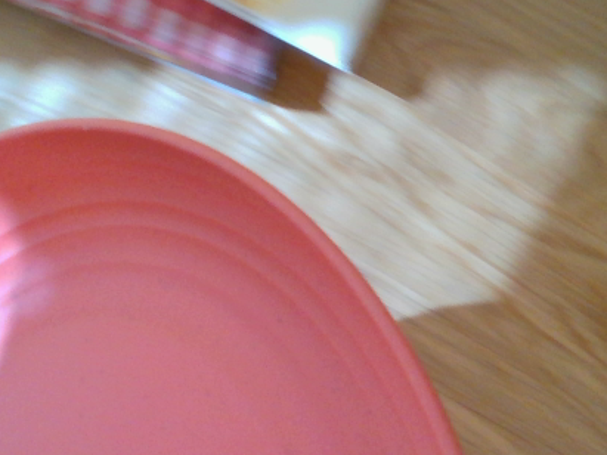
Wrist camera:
- What's the depth of pixel (522, 219) in this frame?
- 35.0 centimeters
- Would you say pixel (502, 219) sits under 20 centimeters away from the camera? (yes/no)
- no
- distance from camera to pixel (527, 191)?
- 35.3 centimeters
- From where this photo was taken, how far away is pixel (318, 80)?
- 35.7 centimeters
- How far is pixel (502, 219) away from pixel (418, 59)?
- 7.3 centimeters
- Estimate the distance between the camera and pixel (16, 40).
- 35.2 centimeters
